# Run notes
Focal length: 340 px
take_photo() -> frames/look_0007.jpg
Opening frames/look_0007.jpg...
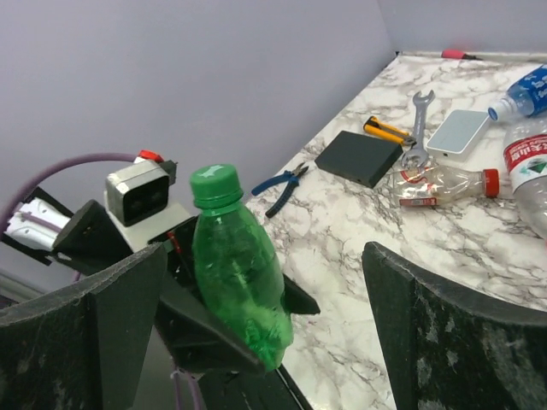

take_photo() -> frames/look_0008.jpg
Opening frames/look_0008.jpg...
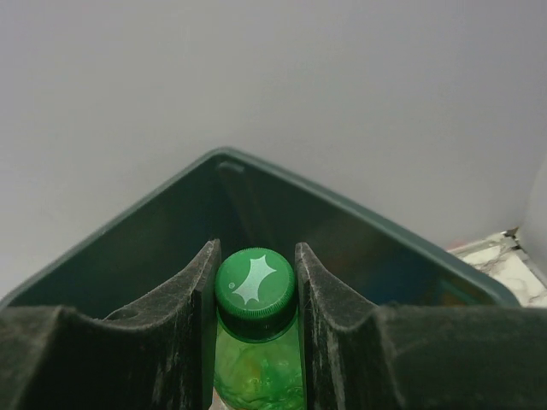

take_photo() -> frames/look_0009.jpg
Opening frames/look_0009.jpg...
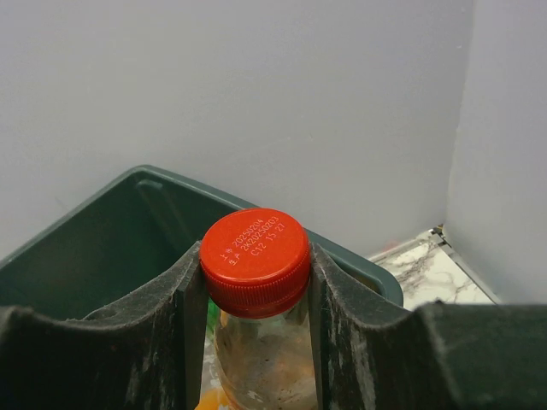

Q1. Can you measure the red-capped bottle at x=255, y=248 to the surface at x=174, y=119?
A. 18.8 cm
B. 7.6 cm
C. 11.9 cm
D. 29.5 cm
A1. D.

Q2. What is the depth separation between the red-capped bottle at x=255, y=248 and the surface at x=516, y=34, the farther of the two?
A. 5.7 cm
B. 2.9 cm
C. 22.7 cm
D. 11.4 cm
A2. C.

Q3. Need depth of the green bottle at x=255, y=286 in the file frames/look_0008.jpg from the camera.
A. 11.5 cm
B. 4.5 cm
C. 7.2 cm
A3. A.

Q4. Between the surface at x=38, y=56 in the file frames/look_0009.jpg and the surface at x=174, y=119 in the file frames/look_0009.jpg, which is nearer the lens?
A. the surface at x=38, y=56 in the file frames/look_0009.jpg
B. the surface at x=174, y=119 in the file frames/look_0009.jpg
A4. A.

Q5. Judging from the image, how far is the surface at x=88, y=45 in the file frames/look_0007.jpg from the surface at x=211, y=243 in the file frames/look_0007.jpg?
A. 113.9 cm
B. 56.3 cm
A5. B.

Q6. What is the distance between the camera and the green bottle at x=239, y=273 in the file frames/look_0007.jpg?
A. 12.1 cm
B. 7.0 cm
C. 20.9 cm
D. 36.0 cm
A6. C.

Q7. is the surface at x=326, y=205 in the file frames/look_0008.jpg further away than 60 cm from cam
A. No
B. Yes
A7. A.

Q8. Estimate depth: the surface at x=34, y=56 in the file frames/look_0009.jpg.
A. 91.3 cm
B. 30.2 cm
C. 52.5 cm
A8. B.

